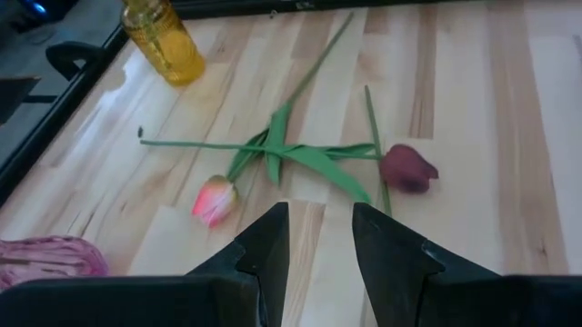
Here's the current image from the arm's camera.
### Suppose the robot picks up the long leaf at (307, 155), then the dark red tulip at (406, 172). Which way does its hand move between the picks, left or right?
right

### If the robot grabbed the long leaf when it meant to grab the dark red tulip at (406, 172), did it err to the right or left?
left

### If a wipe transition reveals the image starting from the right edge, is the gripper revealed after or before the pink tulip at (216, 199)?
before

